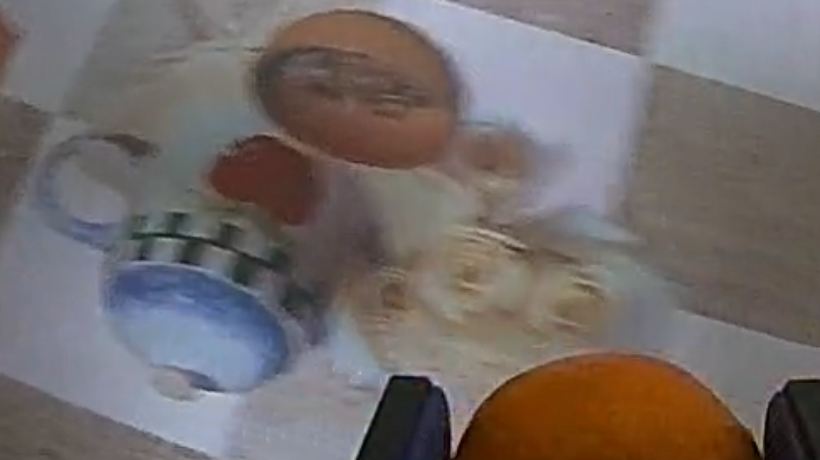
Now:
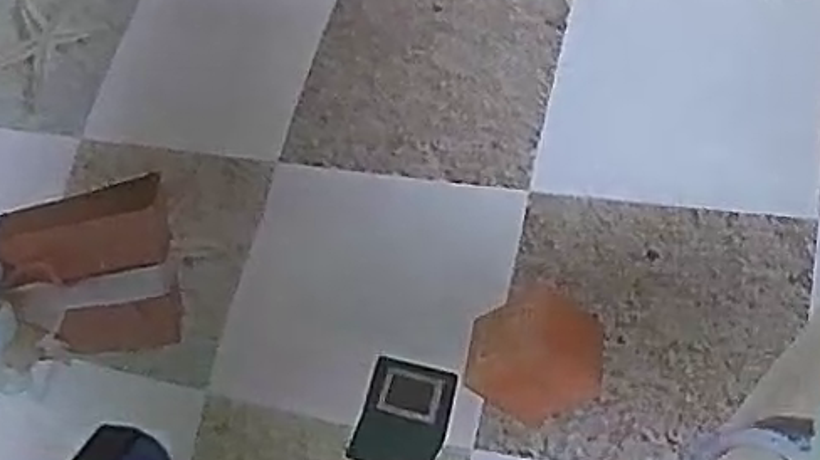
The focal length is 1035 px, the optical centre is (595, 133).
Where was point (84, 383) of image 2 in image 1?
out of view
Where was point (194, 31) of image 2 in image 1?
out of view
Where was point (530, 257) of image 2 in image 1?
out of view
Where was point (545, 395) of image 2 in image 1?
out of view
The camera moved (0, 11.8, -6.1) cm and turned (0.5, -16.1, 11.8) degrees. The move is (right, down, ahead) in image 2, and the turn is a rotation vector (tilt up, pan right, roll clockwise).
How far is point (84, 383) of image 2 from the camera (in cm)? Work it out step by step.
In image 1: out of view, so can't triangulate
Depth by eye ≈ 23.1 cm
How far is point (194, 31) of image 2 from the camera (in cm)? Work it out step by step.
In image 1: out of view, so can't triangulate
Depth by eye ≈ 28.0 cm
